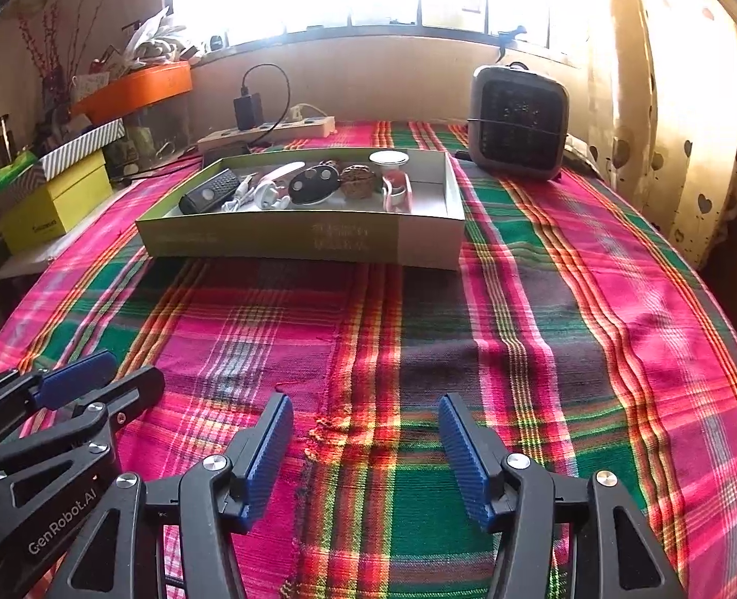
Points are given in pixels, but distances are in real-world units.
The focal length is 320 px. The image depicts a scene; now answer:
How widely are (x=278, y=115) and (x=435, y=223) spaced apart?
596 mm

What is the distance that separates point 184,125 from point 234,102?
8.69 inches

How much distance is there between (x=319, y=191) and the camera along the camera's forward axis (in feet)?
0.838

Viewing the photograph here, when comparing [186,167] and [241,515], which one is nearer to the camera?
[241,515]

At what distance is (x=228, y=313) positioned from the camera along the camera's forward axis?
16.8 cm

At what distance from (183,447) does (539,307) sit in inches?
7.75

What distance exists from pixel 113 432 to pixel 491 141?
1.308 ft

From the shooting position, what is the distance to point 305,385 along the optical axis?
0.133 metres

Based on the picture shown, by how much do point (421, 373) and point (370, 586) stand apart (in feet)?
0.295

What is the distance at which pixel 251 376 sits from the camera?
0.136m

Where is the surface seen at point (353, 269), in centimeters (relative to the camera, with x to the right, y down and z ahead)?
(-0.9, -1.9, 19.5)

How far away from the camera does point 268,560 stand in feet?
0.253

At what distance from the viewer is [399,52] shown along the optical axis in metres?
0.494

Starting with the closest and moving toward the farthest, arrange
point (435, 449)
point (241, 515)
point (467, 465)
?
point (241, 515), point (467, 465), point (435, 449)

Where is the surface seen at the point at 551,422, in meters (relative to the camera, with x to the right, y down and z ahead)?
(0.080, 0.052, 0.114)

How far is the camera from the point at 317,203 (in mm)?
264

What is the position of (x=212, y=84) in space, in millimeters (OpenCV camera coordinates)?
(-343, -490, 528)

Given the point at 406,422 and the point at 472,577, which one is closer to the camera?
the point at 472,577

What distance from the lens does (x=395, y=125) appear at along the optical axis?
0.540 m

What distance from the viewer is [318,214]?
0.176 metres

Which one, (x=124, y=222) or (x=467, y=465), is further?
(x=124, y=222)

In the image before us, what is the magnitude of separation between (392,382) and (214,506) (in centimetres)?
9.1

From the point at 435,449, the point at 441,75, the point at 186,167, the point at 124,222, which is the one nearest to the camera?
the point at 435,449
